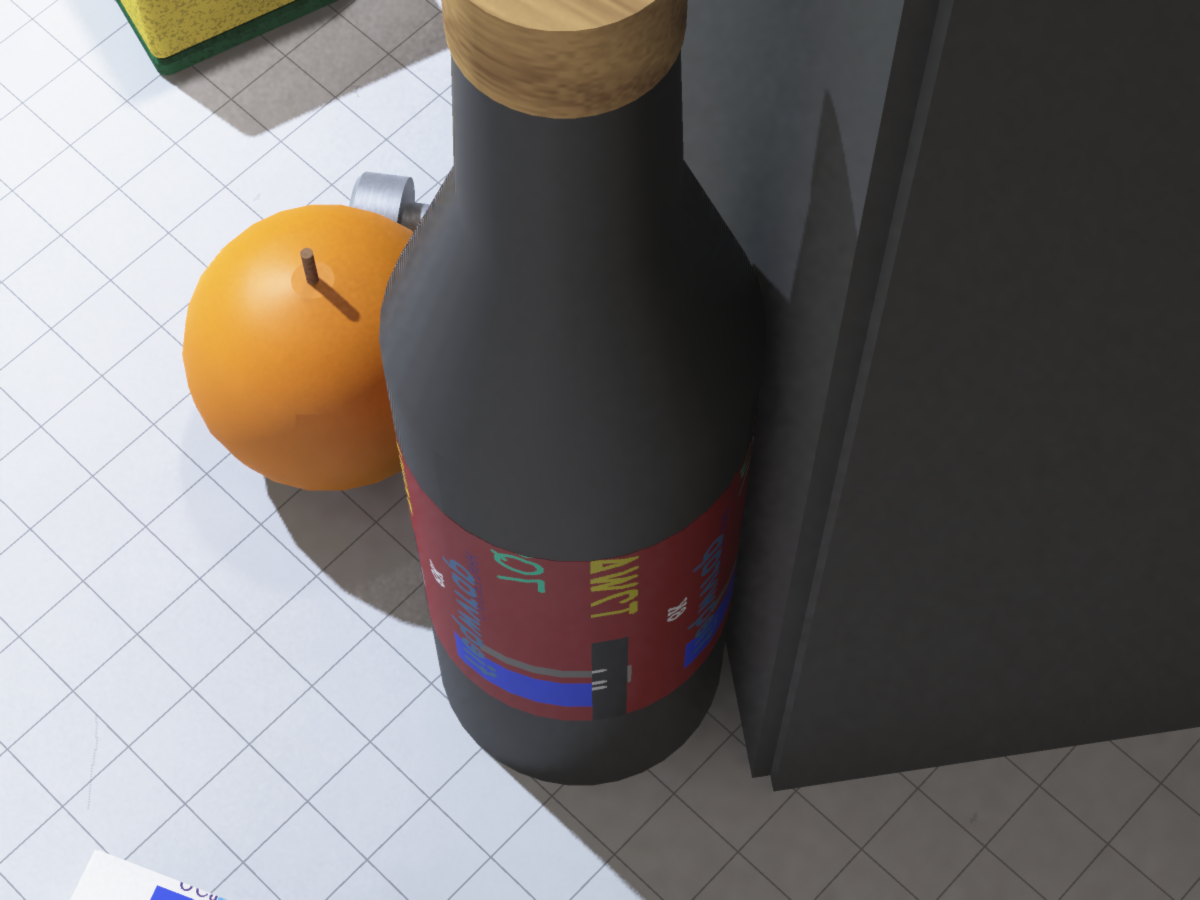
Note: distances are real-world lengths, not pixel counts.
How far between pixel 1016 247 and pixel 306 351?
0.661 ft

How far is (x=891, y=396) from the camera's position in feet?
0.964

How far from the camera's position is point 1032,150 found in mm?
244

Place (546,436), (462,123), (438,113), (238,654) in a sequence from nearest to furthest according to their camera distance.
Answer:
1. (462,123)
2. (546,436)
3. (238,654)
4. (438,113)

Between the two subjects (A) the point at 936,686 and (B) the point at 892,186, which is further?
(A) the point at 936,686

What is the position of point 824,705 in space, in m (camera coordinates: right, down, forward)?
(0.042, 0.047, 0.404)

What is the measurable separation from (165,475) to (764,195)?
19.9 cm

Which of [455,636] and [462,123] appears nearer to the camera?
[462,123]

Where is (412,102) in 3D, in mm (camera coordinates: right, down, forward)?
(-45, -83, 524)

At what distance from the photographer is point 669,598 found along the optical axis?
0.370 m

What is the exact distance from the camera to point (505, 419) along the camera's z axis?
0.316m

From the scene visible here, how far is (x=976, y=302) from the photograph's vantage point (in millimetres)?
274

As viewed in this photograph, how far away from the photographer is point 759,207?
0.334 metres

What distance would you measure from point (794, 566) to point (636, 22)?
124 mm

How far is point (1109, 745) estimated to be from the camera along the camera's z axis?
1.482 ft

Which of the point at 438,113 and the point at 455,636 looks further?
the point at 438,113

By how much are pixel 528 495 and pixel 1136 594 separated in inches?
4.61

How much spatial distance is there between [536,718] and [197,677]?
85mm

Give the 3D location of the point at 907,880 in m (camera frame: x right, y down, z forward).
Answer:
(0.062, 0.087, 0.439)

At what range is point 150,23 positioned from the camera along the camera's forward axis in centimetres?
50.8

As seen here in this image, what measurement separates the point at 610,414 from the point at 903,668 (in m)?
0.105

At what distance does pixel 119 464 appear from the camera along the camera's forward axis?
1.578 feet

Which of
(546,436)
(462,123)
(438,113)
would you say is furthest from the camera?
(438,113)
